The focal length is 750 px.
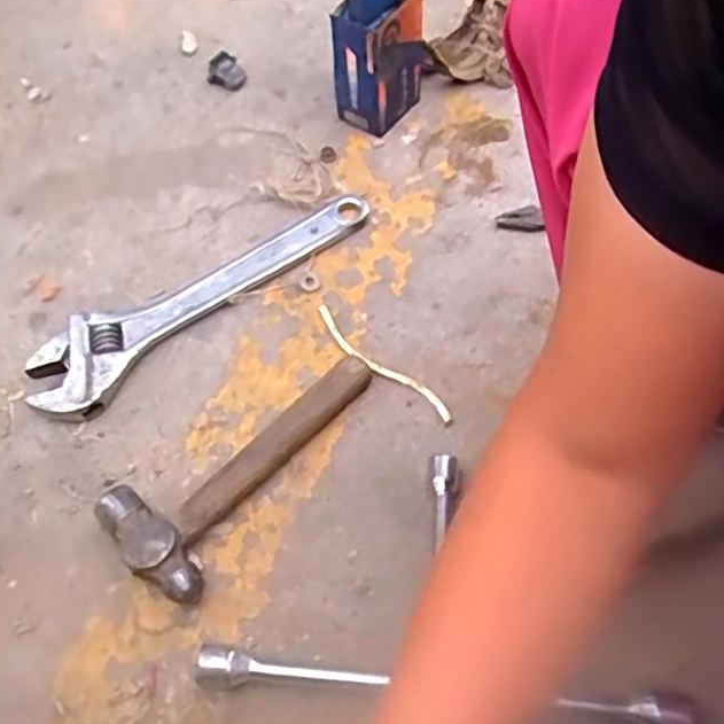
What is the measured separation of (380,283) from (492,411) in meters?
0.168

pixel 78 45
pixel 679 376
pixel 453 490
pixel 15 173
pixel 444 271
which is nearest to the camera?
pixel 679 376

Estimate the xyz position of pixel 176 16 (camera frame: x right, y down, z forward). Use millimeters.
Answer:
(-225, -419, 917)

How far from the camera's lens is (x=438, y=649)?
313 millimetres

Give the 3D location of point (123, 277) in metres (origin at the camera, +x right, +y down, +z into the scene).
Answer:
(-0.235, -0.084, 0.743)

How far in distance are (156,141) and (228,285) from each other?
22.4 centimetres

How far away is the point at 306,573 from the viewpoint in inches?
23.10

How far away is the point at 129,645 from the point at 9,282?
0.381 m

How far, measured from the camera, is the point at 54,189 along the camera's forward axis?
2.639 feet

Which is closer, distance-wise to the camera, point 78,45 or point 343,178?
point 343,178

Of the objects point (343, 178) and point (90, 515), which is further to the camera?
point (343, 178)

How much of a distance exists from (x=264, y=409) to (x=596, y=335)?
0.396 meters

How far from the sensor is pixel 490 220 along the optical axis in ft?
2.481

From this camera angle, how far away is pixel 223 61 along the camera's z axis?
864 millimetres

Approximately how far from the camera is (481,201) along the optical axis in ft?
2.526

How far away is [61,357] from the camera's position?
0.675 metres

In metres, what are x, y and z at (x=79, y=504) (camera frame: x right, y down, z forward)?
(-0.234, 0.118, 0.624)

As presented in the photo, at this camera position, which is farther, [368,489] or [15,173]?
[15,173]

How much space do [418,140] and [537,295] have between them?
8.93 inches

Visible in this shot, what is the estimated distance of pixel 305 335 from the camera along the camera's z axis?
0.698 m

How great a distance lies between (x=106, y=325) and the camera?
68.9cm

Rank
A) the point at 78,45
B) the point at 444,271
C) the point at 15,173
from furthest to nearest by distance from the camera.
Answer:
the point at 78,45 → the point at 15,173 → the point at 444,271

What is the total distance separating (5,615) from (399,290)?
43.1 cm
